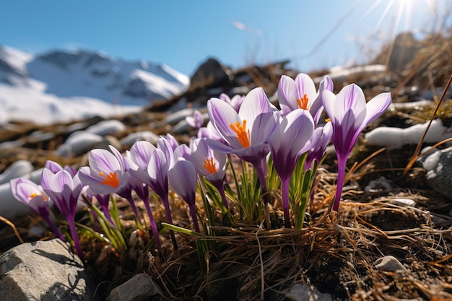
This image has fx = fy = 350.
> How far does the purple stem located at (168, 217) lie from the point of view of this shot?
About 12 inches.
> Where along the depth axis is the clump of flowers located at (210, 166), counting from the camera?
About 11 inches.
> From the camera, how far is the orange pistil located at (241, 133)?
About 10 inches.
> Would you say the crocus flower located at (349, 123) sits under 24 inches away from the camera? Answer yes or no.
Yes.
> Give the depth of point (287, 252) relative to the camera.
About 11 inches.
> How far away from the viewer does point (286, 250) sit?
About 11 inches.
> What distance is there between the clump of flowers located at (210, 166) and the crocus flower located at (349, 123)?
About 4 inches.
